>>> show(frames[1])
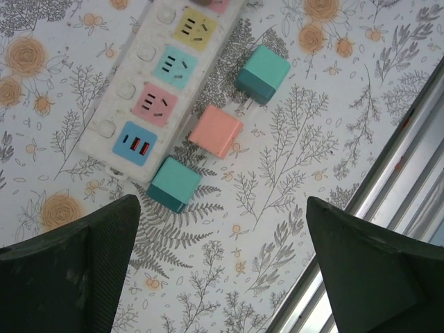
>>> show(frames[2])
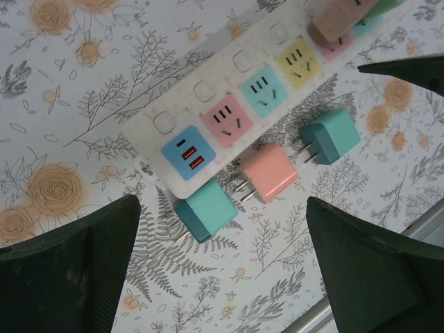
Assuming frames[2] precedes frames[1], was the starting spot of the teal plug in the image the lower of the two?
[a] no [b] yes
[b]
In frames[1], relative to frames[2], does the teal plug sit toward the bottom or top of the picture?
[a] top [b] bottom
[a]
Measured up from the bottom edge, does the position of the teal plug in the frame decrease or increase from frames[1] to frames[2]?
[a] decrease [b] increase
[a]
